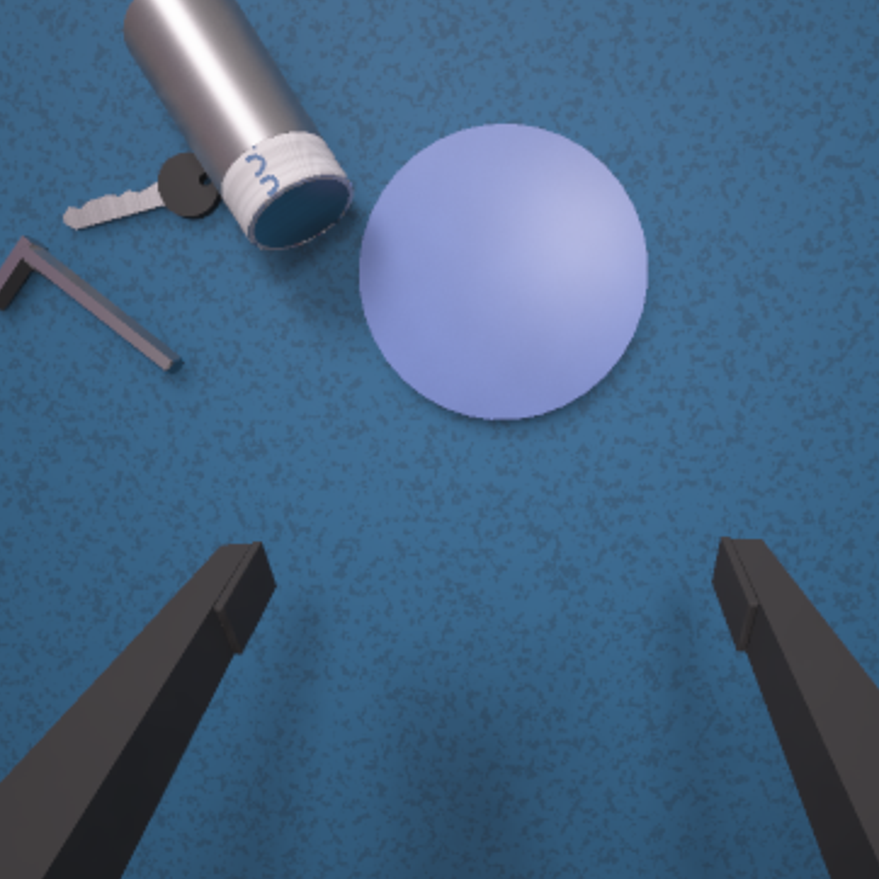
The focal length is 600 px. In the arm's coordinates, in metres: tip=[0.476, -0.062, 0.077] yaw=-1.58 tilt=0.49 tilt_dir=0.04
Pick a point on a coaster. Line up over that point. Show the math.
Coaster: pixel (503, 270)
Where the gripper would land: (508, 517)
Offset right in the image ≈ -0.001 m
Offset up in the image ≈ 0.076 m
Image right, in the arm's axes = (cos(yaw), sin(yaw)) = (cos(-1.58), sin(-1.58)) = (-0.009, -1.000)
Image up, in the arm's axes = (-sin(yaw), cos(yaw)) = (1.000, -0.009)
Move = offset right * image right + offset up * image up = -0.001 * (-0.009, -1.000) + 0.076 * (1.000, -0.009) = (0.076, 0.000) m
Target = tip + move = (0.476, -0.062) + (0.076, 0.000) = (0.552, -0.062) m
Distance to move = sqrt(0.076^2 + 0.000^2) = 0.076 m
Lined up to begin with (within 0.02 m)? 0.076 >= 0.02, so no
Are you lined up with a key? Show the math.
Key: pixel (168, 193)
Where the gripper would land: (508, 517)
Offset right in the image ≈ -0.105 m
Offset up in the image ≈ 0.102 m
Image right, in the arm's axes = (cos(yaw), sin(yaw)) = (cos(-1.58), sin(-1.58)) = (-0.009, -1.000)
Image up, in the arm's axes = (-sin(yaw), cos(yaw)) = (1.000, -0.009)
Move = offset right * image right + offset up * image up = -0.105 * (-0.009, -1.000) + 0.102 * (1.000, -0.009) = (0.103, 0.104) m
Target = tip + move = (0.476, -0.062) + (0.103, 0.104) = (0.579, 0.042) m
Distance to move = sqrt(0.103^2 + 0.104^2) = 0.146 m
Lined up (within 0.02 m)? 0.146 >= 0.02, so no
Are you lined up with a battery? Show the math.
Battery: pixel (236, 110)
Where the gripper would land: (508, 517)
Offset right in the image ≈ -0.067 m
Offset up in the image ≈ 0.110 m
Image right, in the arm's axes = (cos(yaw), sin(yaw)) = (cos(-1.58), sin(-1.58)) = (-0.009, -1.000)
Image up, in the arm's axes = (-sin(yaw), cos(yaw)) = (1.000, -0.009)
Move = offset right * image right + offset up * image up = -0.067 * (-0.009, -1.000) + 0.110 * (1.000, -0.009) = (0.111, 0.066) m
Target = tip + move = (0.476, -0.062) + (0.111, 0.066) = (0.587, 0.004) m
Distance to move = sqrt(0.111^2 + 0.066^2) = 0.129 m
Lined up (within 0.02 m)? 0.129 >= 0.02, so no
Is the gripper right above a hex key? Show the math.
Hex key: pixel (76, 290)
Where the gripper would land: (508, 517)
Offset right in the image ≈ -0.134 m
Offset up in the image ≈ 0.073 m
Image right, in the arm's axes = (cos(yaw), sin(yaw)) = (cos(-1.58), sin(-1.58)) = (-0.009, -1.000)
Image up, in the arm's axes = (-sin(yaw), cos(yaw)) = (1.000, -0.009)
Move = offset right * image right + offset up * image up = -0.134 * (-0.009, -1.000) + 0.073 * (1.000, -0.009) = (0.074, 0.133) m
Target = tip + move = (0.476, -0.062) + (0.074, 0.133) = (0.550, 0.071) m
Distance to move = sqrt(0.074^2 + 0.133^2) = 0.152 m
Lined up (within 0.02 m)? 0.152 >= 0.02, so no
